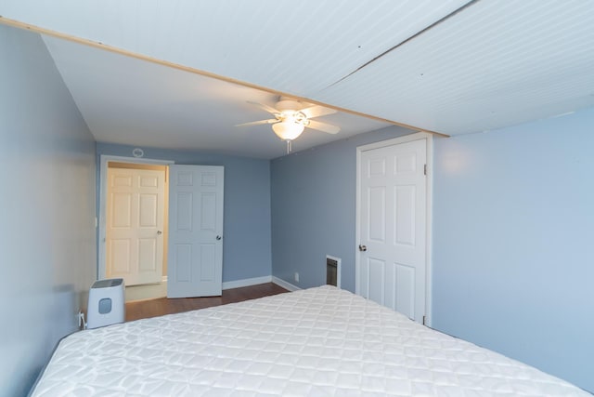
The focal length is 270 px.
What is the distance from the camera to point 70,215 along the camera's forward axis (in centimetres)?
196

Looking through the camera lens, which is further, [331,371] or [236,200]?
[236,200]

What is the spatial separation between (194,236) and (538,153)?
4.14 m

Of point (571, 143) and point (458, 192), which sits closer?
point (571, 143)

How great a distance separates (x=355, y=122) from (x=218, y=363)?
2298 mm

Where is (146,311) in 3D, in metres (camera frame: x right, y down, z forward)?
(-1.99, 1.50, 3.55)

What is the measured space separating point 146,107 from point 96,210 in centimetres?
211

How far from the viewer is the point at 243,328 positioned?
1502 mm

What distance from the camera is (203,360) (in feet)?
3.92

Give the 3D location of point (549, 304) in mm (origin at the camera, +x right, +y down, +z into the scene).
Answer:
(1645, 688, 1747)

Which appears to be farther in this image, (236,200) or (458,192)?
(236,200)

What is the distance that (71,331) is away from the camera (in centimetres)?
206

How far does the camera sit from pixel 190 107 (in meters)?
2.29

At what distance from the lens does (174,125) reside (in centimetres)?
283

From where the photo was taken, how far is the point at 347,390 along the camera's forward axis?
1.00 metres

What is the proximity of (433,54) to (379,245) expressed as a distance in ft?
7.03

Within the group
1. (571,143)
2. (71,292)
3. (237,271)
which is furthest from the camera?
(237,271)

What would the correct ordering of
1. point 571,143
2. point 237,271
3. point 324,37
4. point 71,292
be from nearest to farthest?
point 324,37
point 571,143
point 71,292
point 237,271

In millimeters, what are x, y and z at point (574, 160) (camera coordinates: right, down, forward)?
(1720, -236, 1667)

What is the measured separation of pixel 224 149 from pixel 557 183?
12.2 feet

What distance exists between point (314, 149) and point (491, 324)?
2.78m

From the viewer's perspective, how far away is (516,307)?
190 centimetres

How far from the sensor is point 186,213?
4.20 metres
